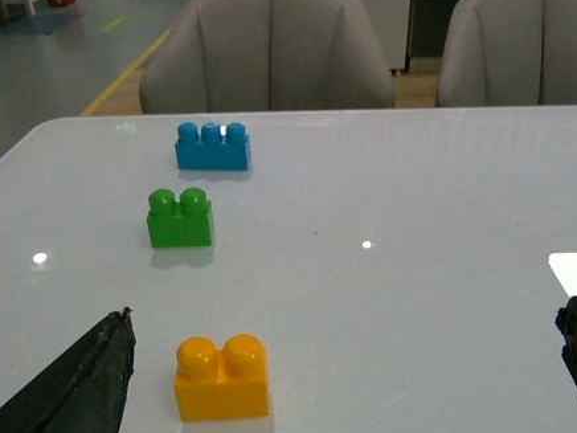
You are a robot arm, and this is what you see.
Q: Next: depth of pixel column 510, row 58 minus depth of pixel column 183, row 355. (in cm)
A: 64.8
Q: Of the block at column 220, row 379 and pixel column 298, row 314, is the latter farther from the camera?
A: Yep.
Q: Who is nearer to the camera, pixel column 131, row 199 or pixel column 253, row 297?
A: pixel column 253, row 297
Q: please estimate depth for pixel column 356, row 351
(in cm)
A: 43.4
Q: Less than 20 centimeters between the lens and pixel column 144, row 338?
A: Nope.
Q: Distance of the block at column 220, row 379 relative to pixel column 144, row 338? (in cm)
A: 11.9
